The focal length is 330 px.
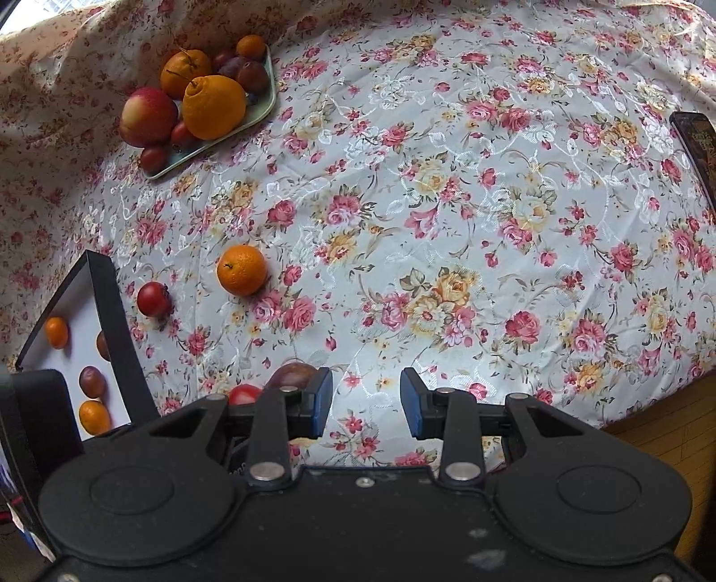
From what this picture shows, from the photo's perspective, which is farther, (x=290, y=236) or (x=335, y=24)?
(x=335, y=24)

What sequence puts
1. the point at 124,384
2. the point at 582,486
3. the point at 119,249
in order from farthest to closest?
the point at 119,249
the point at 124,384
the point at 582,486

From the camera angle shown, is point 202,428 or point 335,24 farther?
point 335,24

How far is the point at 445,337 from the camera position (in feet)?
0.746

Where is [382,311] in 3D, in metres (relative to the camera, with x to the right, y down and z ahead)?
(0.011, 0.012, 0.238)

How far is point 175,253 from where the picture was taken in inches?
11.37

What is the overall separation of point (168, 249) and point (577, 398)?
0.386m

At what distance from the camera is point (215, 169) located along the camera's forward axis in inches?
11.58

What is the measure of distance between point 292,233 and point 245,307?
0.072 meters

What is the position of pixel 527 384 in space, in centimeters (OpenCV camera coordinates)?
(11.1, 6.3, 20.8)

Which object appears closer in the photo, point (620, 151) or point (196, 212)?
point (620, 151)

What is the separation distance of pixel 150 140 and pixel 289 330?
276mm

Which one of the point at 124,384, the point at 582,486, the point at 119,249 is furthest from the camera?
the point at 119,249

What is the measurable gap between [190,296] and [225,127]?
16.6 cm

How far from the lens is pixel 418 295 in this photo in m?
0.235

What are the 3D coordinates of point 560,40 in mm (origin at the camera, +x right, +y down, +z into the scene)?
(214, -280, 240)

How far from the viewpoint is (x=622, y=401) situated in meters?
0.196

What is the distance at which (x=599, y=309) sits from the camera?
0.205 meters

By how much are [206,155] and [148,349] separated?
0.688 feet

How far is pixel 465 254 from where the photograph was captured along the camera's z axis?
9.14 inches

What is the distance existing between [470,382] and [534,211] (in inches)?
5.32

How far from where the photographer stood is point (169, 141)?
1.018 feet

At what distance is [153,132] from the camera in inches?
11.14
